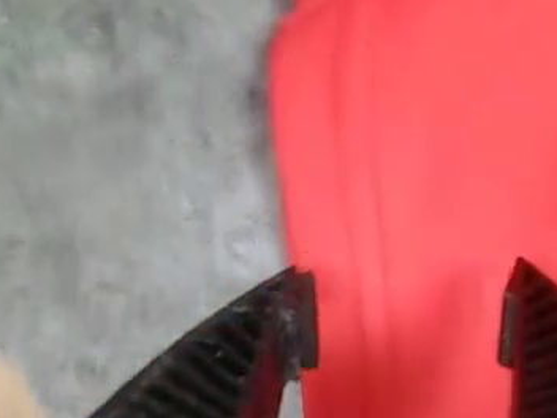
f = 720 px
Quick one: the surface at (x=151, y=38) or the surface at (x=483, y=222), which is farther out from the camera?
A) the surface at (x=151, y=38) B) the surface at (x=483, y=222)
B) the surface at (x=483, y=222)
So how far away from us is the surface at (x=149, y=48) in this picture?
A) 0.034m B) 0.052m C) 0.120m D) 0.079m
C) 0.120m
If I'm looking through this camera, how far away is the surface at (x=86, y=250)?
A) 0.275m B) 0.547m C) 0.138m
C) 0.138m
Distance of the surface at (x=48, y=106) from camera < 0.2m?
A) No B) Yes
B) Yes
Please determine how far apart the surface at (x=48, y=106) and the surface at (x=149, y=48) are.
0.020m
